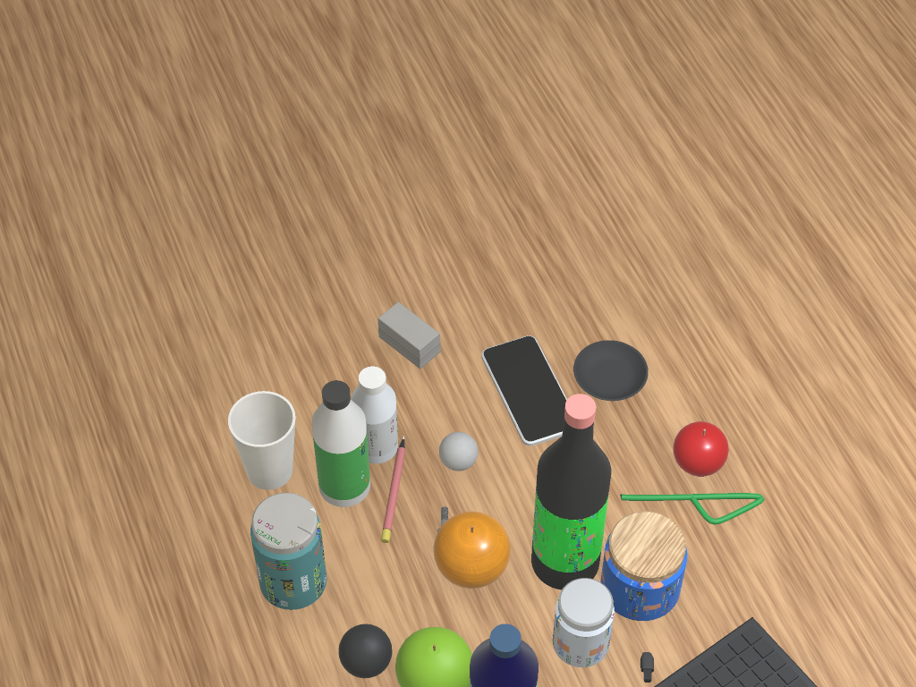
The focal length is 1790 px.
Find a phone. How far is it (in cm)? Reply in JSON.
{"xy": [527, 388], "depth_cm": 211.5}
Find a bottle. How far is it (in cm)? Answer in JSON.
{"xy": [571, 500], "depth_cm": 181.5}
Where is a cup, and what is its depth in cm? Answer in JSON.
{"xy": [264, 428], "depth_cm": 203.5}
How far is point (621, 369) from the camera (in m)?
2.14
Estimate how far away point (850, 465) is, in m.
2.06
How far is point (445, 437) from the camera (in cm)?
204.2
